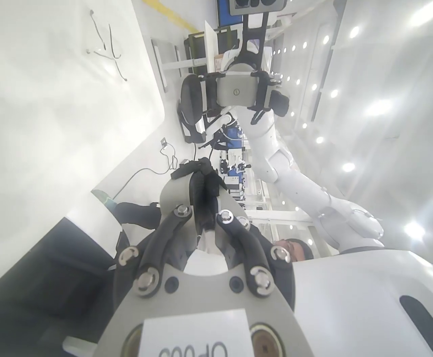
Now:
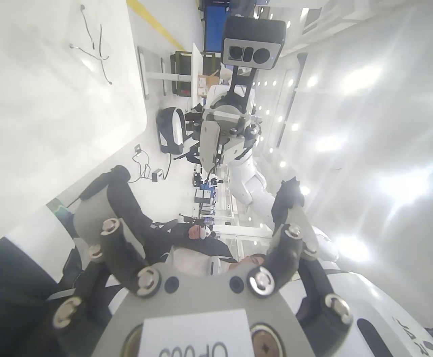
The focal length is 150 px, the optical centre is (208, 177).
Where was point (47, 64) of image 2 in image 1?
[72, 72]
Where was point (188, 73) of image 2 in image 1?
[203, 56]
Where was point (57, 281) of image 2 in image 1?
[113, 257]
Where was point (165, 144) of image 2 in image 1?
[188, 134]
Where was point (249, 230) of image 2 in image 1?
[284, 214]
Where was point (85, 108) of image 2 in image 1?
[107, 106]
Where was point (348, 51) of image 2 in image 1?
out of view
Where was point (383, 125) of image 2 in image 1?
out of view
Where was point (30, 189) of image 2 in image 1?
[77, 179]
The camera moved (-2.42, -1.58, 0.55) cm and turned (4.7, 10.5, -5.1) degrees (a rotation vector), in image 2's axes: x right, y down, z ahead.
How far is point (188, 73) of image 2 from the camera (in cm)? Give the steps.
Match in image 1: (203, 56)
Lens distortion: small
Corrected for the turn = (203, 56) rotated by (-4.7, -10.5, 5.1) degrees = (186, 72)
Disparity in x = 186 - 188 = -2 px, too small to triangulate
Depth by eye: about 262.1 cm
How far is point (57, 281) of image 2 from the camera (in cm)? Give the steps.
Match in image 1: (113, 257)
Lens distortion: small
Corrected for the turn = (113, 257) rotated by (-4.7, -10.5, 5.1) degrees = (53, 276)
Disparity in y = 276 - 281 = -5 px, too small to triangulate
Depth by eye: about 54.4 cm
